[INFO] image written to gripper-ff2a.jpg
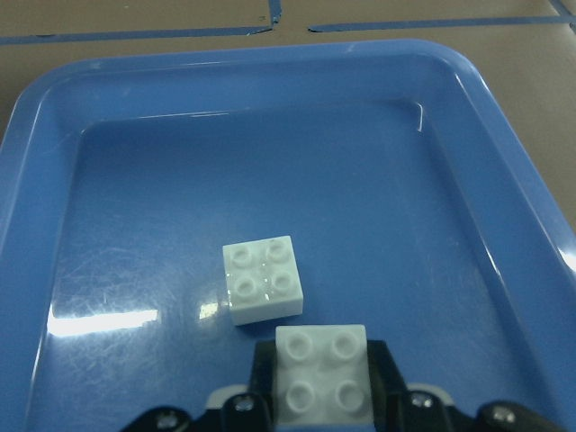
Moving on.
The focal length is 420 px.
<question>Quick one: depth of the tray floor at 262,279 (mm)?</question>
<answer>~184 millimeters</answer>
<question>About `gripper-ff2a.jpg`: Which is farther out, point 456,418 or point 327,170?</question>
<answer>Point 327,170</answer>
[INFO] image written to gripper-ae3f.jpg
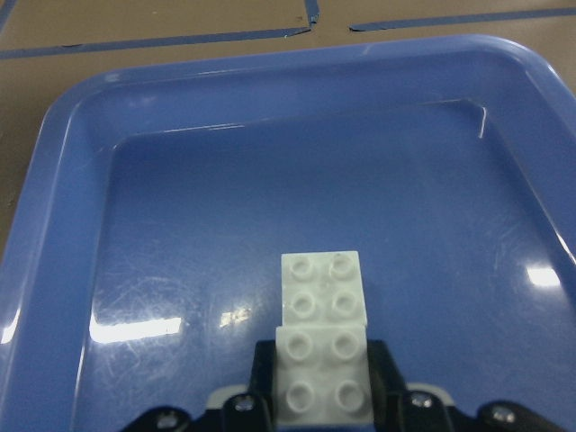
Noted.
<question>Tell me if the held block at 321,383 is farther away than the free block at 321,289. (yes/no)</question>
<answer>No</answer>
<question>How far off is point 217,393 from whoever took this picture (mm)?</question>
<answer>~157 millimeters</answer>
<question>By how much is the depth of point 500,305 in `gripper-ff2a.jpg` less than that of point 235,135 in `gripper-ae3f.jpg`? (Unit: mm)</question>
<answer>43 millimeters</answer>
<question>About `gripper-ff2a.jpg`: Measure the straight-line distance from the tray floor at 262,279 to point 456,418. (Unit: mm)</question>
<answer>~99 millimeters</answer>
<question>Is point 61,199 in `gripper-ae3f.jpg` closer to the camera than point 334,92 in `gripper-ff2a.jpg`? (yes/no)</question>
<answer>Yes</answer>
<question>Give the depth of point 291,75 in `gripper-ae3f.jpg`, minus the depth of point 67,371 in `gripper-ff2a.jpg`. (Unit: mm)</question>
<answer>52 millimeters</answer>
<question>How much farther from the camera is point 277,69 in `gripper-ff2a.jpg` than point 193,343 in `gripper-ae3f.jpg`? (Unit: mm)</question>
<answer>83 millimeters</answer>
